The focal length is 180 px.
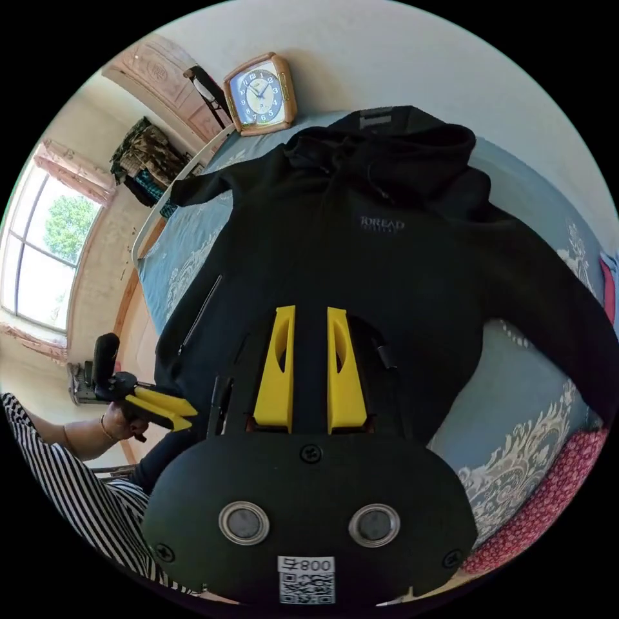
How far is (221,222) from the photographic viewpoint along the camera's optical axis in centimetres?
36.9

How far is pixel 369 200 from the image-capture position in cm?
23.0

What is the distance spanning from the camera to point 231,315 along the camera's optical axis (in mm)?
280

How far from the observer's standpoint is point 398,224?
0.211 metres

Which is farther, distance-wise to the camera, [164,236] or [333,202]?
[164,236]

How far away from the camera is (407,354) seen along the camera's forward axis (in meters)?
0.180

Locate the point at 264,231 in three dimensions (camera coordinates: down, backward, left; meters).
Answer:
(-0.146, -0.292, 0.086)

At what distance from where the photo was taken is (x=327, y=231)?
0.251 meters

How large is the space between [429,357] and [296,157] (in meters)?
0.414

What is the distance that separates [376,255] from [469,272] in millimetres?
123

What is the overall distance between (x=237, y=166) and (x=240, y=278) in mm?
381

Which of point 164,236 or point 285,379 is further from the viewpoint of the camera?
point 164,236

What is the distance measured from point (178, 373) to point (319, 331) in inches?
11.56

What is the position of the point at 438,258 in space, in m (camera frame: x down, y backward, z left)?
(-0.071, -0.187, -0.156)

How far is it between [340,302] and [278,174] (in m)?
0.308

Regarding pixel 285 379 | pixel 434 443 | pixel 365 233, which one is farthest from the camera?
pixel 365 233

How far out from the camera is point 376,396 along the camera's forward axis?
0.066 m

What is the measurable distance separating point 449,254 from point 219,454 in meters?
0.271

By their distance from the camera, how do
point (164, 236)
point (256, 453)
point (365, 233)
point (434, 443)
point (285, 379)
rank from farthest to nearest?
point (164, 236)
point (365, 233)
point (434, 443)
point (285, 379)
point (256, 453)

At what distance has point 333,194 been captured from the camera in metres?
0.252

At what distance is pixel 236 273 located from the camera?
11.66 inches

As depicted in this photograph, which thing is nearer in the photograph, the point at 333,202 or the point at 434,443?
the point at 434,443

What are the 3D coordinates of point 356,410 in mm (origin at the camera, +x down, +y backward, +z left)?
(36, -63, -17)
